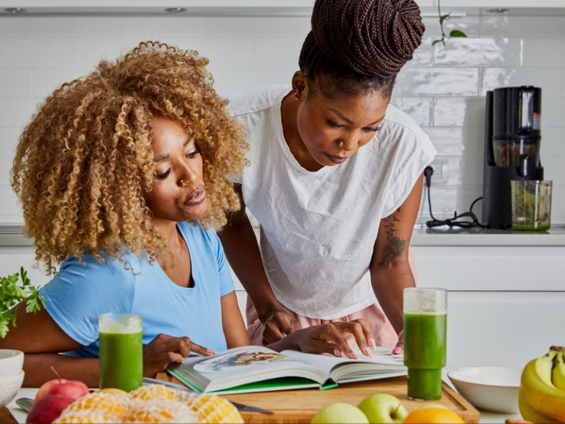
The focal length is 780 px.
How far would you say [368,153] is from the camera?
1.78 metres

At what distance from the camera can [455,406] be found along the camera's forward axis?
1052 mm

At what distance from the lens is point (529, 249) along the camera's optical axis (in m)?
2.68

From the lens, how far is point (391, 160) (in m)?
1.77

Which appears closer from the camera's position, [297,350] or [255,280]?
[297,350]

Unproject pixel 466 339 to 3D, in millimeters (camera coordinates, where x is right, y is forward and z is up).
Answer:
(623, 2643, -433)

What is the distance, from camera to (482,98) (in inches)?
127

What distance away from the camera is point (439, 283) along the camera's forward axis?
262 cm

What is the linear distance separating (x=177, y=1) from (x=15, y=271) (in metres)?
1.10

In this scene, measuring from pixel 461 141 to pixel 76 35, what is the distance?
63.8 inches

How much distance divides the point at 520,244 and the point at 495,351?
379 millimetres

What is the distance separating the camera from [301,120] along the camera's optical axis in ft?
5.35

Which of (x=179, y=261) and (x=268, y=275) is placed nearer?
(x=179, y=261)

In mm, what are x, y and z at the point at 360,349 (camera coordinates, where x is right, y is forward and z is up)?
(131, 1310, -231)

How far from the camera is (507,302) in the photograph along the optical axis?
2.61 meters

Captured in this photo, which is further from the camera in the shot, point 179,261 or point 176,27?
point 176,27

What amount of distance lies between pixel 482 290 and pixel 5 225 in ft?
5.69

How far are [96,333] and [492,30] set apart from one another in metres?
2.37

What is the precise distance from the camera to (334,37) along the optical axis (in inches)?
56.2

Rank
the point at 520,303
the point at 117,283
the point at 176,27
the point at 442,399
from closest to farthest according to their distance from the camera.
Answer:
the point at 442,399
the point at 117,283
the point at 520,303
the point at 176,27

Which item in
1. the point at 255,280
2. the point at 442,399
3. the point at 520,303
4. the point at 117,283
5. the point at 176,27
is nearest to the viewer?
the point at 442,399

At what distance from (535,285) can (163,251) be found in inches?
62.6

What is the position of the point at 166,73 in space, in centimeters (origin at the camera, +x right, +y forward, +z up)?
(-23, 151, 27)
